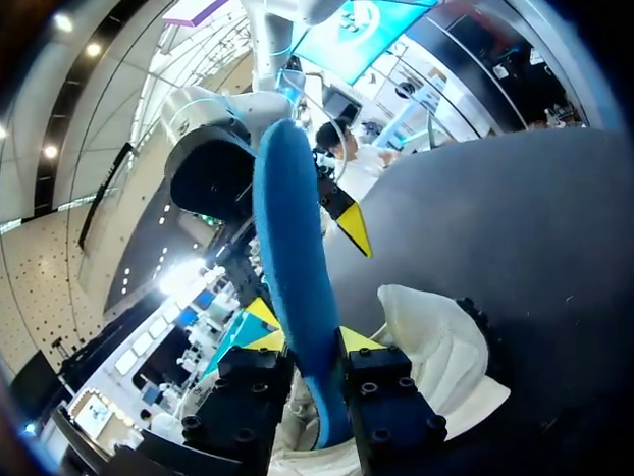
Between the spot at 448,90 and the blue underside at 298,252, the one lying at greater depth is the spot at 448,90.
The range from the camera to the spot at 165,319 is 4.701 m.
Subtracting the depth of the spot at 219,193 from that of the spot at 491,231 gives 0.033 m.
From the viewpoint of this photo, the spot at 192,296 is 5.334 m away.
